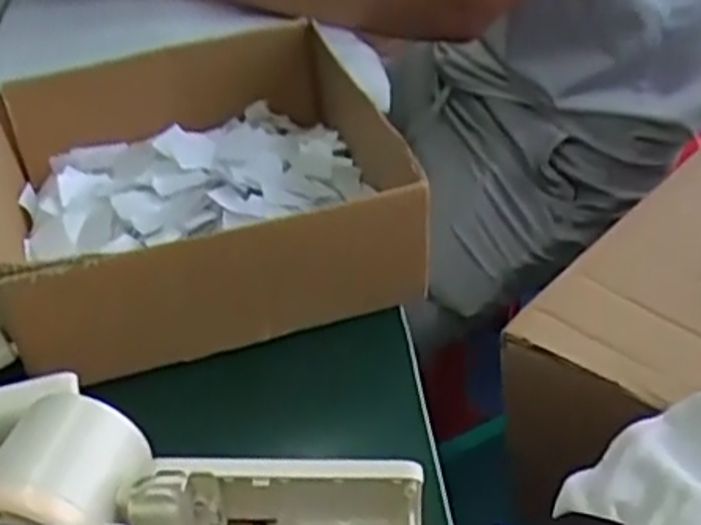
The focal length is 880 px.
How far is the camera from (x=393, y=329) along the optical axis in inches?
16.96

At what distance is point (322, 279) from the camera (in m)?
0.41

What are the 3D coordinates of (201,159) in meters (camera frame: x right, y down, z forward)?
(-0.083, -0.058, 0.488)

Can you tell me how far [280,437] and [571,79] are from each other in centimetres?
49.5

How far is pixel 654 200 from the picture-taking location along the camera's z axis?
537 mm

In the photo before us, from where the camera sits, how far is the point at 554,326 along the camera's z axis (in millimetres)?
450

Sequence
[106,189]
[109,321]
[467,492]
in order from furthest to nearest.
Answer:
[467,492]
[106,189]
[109,321]

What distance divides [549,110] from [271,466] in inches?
22.47

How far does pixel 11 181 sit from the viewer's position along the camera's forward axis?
0.49m

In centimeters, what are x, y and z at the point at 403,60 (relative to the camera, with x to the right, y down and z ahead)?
(4.9, -18.9, 82.6)

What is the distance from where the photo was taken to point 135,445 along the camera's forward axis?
13.17 inches

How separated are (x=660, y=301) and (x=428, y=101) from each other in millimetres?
449

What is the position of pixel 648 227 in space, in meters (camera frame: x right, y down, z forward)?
(0.173, -0.021, 0.518)

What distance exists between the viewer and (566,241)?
83.6 centimetres

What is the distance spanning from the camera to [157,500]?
31.4cm

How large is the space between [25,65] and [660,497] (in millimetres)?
558

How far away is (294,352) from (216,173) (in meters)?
0.12

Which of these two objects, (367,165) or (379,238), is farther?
(367,165)

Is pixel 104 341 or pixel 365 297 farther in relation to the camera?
pixel 365 297

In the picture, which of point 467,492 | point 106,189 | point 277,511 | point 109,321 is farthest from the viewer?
point 467,492

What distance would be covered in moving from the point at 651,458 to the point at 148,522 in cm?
18.0

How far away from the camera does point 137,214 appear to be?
1.486 ft

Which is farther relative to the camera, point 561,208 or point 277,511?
point 561,208
